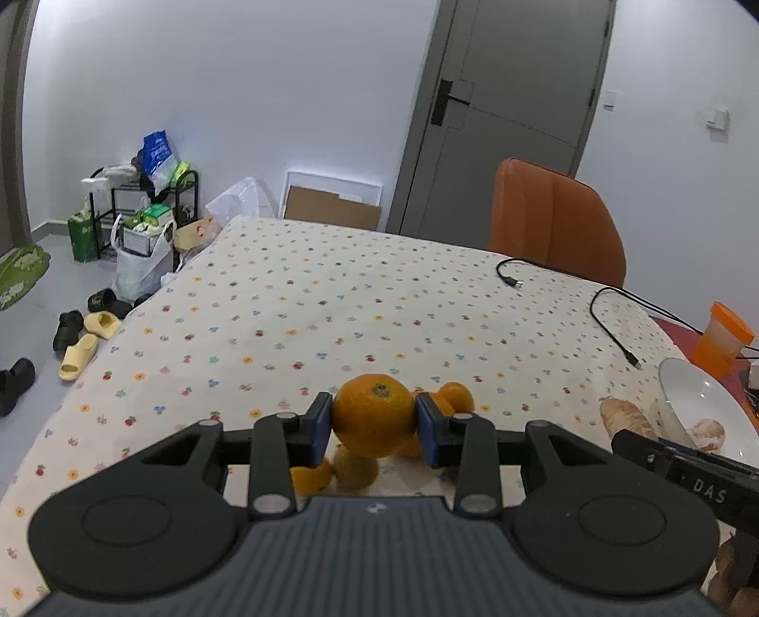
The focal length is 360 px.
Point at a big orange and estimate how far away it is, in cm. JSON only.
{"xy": [373, 407], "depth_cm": 12.7}
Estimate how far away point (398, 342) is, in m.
0.294
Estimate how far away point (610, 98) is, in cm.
116.1
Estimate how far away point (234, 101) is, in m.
1.322
